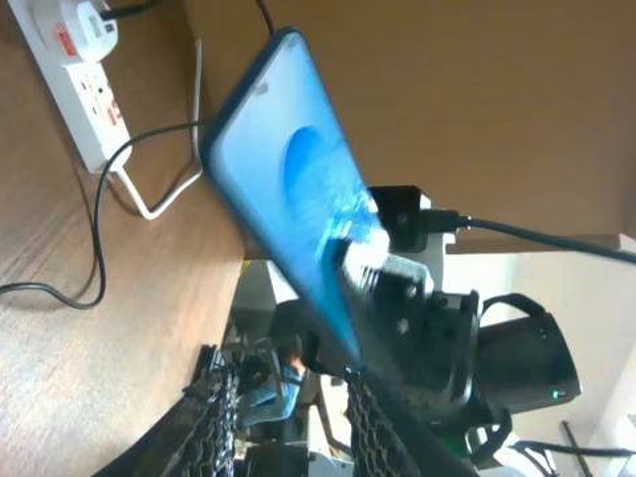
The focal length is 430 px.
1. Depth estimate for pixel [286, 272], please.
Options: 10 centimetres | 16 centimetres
16 centimetres
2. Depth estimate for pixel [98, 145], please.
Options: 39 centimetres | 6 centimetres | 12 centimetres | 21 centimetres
39 centimetres
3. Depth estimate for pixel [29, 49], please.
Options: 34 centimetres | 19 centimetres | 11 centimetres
34 centimetres
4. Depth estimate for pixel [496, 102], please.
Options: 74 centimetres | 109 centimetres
74 centimetres
